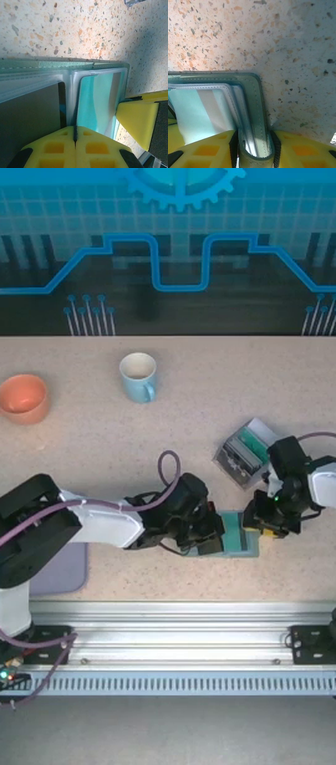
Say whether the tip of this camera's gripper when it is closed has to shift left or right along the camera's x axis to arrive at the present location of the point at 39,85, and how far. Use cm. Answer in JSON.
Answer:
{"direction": "left", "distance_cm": 1.7}

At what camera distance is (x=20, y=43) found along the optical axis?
0.195ft

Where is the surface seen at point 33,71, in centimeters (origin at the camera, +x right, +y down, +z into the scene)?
(-2.5, -0.6, 6.7)

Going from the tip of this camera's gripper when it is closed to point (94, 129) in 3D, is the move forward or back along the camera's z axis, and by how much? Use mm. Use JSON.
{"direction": "forward", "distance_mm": 23}

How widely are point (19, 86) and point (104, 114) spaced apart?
0.082 meters

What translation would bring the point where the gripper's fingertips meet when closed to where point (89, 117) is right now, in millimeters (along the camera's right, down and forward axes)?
(10, -8, 13)

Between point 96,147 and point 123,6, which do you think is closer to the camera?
point 96,147

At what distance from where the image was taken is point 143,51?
0.539ft

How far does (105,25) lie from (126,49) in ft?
0.136

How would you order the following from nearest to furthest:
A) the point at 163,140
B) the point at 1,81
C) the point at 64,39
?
1. the point at 1,81
2. the point at 64,39
3. the point at 163,140

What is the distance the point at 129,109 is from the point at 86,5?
87 millimetres

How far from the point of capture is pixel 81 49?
0.088m

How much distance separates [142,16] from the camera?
0.138m

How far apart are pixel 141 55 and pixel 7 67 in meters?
0.145

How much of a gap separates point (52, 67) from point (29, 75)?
1.4cm

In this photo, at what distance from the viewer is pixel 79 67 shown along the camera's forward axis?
0.301 feet

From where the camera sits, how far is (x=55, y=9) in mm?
68

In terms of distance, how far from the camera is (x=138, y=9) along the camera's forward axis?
0.129m

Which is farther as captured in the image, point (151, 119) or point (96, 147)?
point (151, 119)

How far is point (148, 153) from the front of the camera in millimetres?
345

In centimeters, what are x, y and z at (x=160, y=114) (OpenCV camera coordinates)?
(5.2, 2.1, 9.7)

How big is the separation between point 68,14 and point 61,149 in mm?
72

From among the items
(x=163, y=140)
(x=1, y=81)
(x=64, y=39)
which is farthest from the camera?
(x=163, y=140)

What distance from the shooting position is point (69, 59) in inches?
3.28

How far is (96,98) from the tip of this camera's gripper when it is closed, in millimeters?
31

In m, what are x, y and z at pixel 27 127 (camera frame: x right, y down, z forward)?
(-0.029, 0.022, 0.067)

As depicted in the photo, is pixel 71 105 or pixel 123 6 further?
pixel 123 6
